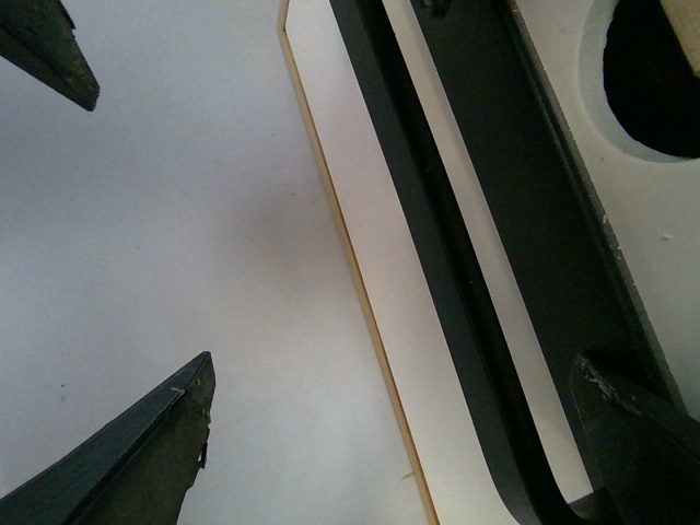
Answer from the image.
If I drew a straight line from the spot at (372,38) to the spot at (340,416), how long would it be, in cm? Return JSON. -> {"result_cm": 19.0}
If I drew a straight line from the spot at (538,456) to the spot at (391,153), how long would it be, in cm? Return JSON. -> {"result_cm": 7.1}
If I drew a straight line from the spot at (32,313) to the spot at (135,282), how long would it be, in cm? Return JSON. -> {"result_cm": 4.7}
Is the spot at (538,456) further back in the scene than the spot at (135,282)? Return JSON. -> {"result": false}
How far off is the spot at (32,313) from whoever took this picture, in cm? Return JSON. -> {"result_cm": 20.8}
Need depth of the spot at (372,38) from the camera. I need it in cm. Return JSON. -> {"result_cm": 9.8}
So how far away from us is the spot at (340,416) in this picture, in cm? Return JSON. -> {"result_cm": 23.4}
